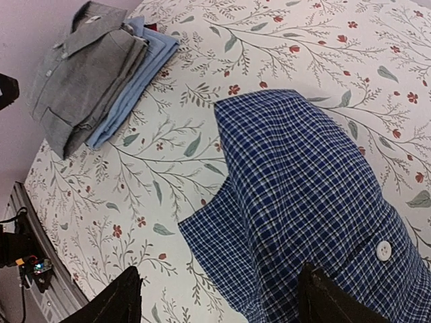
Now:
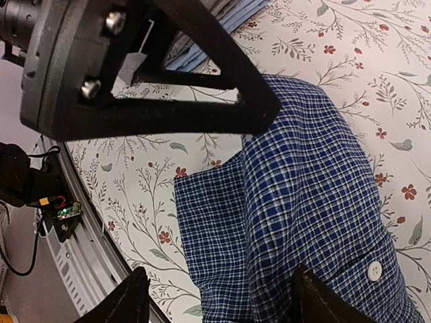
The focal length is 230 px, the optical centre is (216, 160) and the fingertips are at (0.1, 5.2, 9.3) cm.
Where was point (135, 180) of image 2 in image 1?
[86, 237]
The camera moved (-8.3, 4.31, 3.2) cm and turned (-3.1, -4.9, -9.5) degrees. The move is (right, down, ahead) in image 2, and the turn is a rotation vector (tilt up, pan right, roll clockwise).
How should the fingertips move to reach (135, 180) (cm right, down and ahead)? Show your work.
In image 1: (86, 237)
Lens distortion: too large to triangulate
Depth ≈ 29.5 cm
Right of the camera ≈ -10.9 cm
Down from the camera ≈ 2.6 cm
From the fingertips = (right, down, depth) - fingertips = (-10.9, 2.6, 29.5) - (0.1, 5.2, 9.3) = (-11.0, -2.6, 20.2) cm
Between the fingers? no
